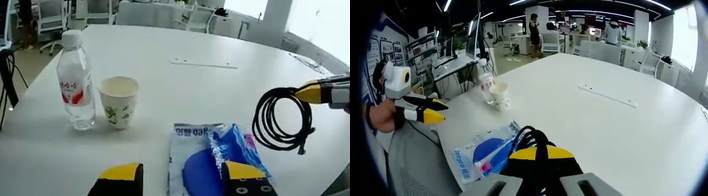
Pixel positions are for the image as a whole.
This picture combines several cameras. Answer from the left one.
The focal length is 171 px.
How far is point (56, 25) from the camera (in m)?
2.081
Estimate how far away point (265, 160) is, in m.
0.288
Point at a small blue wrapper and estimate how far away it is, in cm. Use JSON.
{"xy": [238, 146], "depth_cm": 26.6}
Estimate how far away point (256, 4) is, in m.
3.344
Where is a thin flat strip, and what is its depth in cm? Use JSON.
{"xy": [202, 63], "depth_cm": 66.9}
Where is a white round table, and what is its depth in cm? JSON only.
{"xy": [162, 75], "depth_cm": 51.4}
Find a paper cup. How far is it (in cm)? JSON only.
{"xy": [118, 101], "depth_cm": 25.9}
